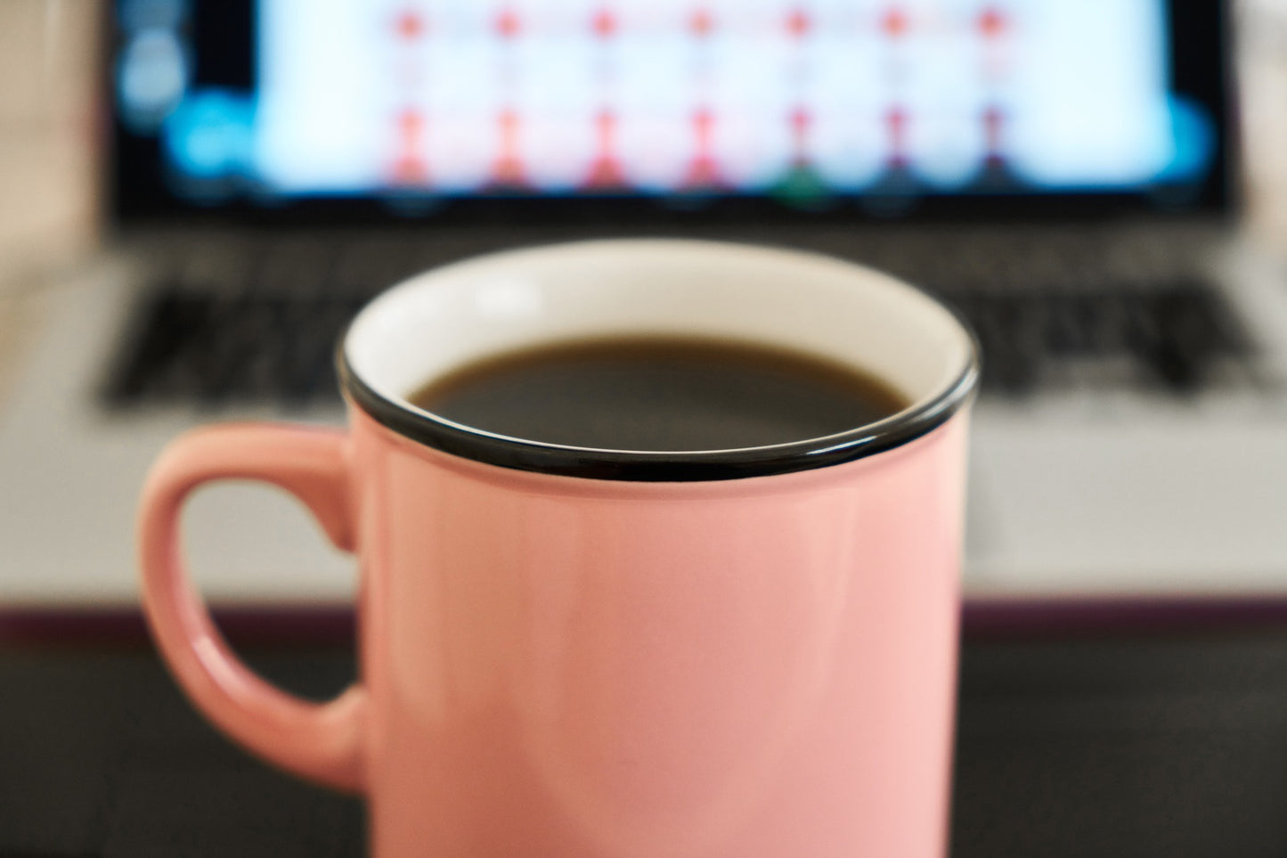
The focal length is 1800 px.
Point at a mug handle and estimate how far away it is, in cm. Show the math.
Pixel: (192, 623)
Endpoints: (217, 427), (282, 767)
Apparent span = sqrt((282 - 217)^2 + (767 - 427)^2) = 346 px
True span: about 4.6 cm
Distance = focal length * true span / apparent span = 1800 * 4.6 / 346 = 23.9 cm
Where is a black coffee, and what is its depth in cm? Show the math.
Pixel: (658, 396)
Endpoints: (415, 396), (905, 404)
Apparent span = sqrt((905 - 415)^2 + (404 - 396)^2) = 490 px
True span: about 7.3 cm
Distance = focal length * true span / apparent span = 1800 * 7.3 / 490 = 26.8 cm
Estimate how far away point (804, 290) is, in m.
0.27
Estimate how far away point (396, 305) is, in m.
0.25
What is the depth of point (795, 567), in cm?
20.8
